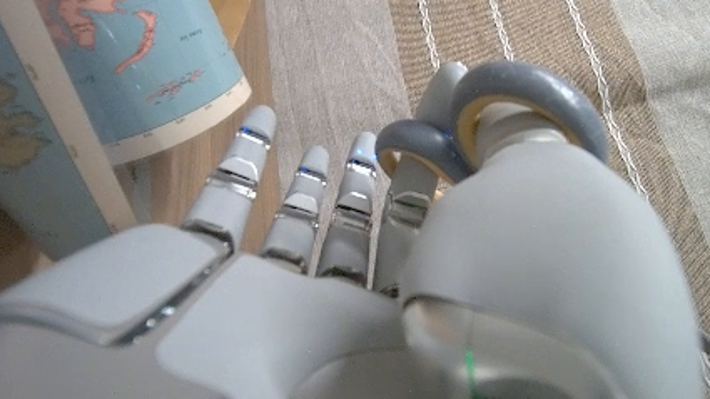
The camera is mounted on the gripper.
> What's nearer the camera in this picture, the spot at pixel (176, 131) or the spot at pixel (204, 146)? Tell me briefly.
The spot at pixel (176, 131), by the look of it.
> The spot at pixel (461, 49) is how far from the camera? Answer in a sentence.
It's 55.0 centimeters away.
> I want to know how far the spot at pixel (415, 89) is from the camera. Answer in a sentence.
It's about 56.3 centimeters away.
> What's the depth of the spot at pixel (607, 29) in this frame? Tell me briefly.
About 48.8 centimeters from the camera.
